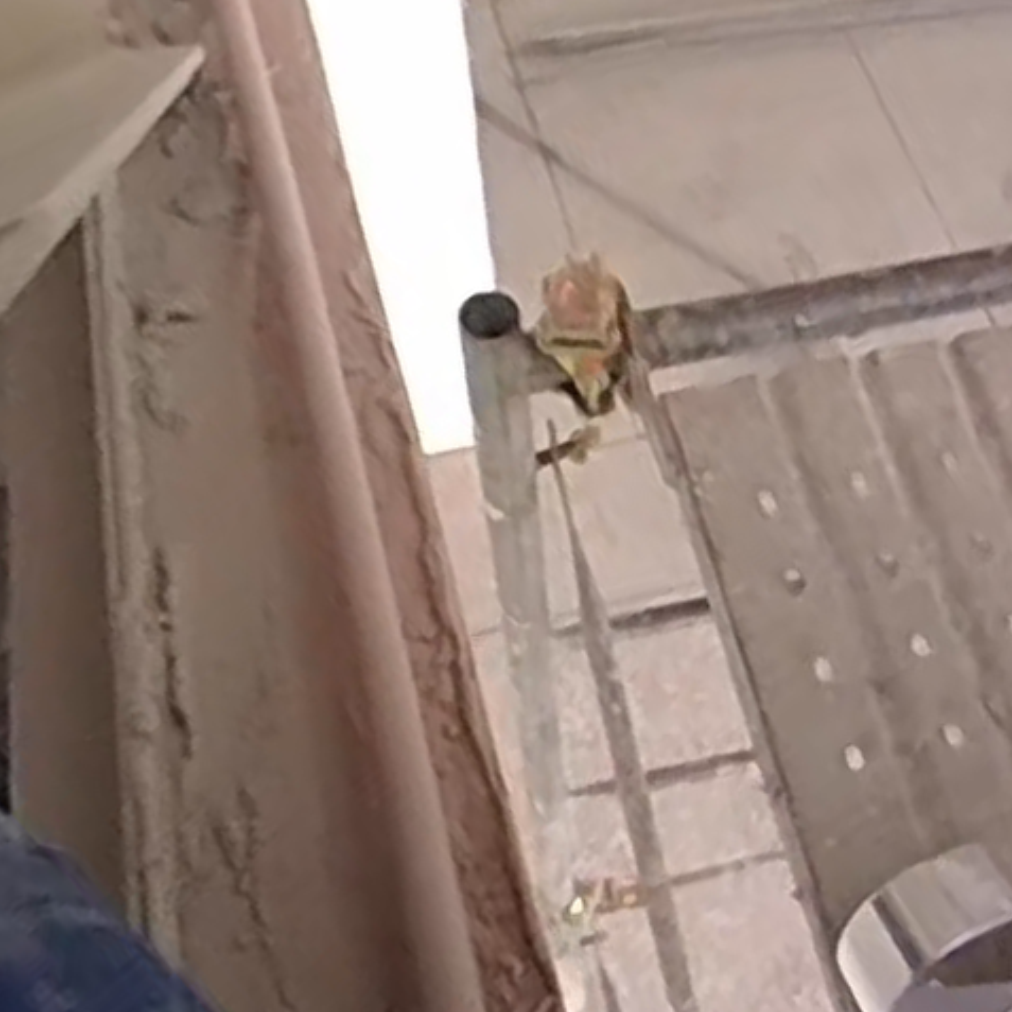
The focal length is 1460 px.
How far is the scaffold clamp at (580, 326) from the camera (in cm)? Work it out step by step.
Edge pixels: (592, 254), (592, 419)
Physical size ≈ 10.7 cm
Apparent size = 419 - 254 = 165 px
Distance = focal length · physical size / apparent size = 1460 · 10.7 / 165 = 94.7 cm
